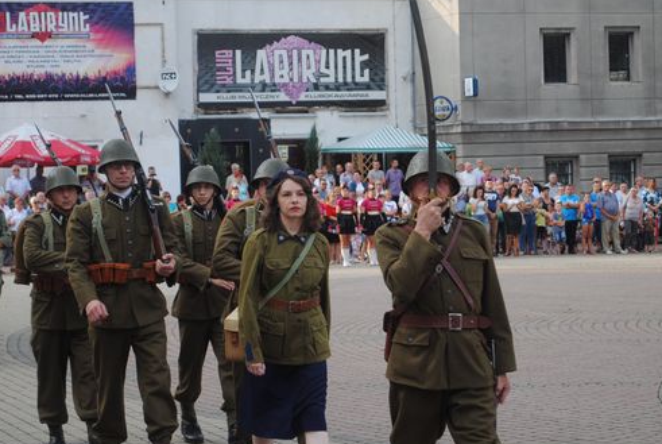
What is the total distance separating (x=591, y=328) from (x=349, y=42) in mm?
28072

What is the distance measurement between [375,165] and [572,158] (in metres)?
10.4

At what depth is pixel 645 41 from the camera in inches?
1821

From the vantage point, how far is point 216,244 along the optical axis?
1042cm

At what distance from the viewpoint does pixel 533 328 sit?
1892 centimetres

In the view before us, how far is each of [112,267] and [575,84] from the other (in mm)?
37603

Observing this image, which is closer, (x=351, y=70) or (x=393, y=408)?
(x=393, y=408)

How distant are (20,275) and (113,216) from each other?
245 cm

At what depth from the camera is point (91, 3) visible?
43.3 metres

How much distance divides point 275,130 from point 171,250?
35598 millimetres

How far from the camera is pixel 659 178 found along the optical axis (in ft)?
154

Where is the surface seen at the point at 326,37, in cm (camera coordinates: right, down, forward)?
(-12, -540, 4555)

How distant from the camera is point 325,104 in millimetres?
45712

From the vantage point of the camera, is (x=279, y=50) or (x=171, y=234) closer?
(x=171, y=234)

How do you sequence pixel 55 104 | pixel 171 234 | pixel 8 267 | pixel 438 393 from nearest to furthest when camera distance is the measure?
pixel 438 393 < pixel 171 234 < pixel 8 267 < pixel 55 104

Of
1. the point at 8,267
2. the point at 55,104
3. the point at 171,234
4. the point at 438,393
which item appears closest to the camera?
the point at 438,393

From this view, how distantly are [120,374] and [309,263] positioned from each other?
67.3 inches

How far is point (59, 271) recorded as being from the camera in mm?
11159

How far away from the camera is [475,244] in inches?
289

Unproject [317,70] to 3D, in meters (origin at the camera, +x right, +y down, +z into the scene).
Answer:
(-0.39, -4.41, 45.49)

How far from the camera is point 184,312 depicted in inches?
428

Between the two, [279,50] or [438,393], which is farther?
[279,50]

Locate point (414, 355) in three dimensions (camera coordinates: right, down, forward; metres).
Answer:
(0.39, 0.62, 7.27)
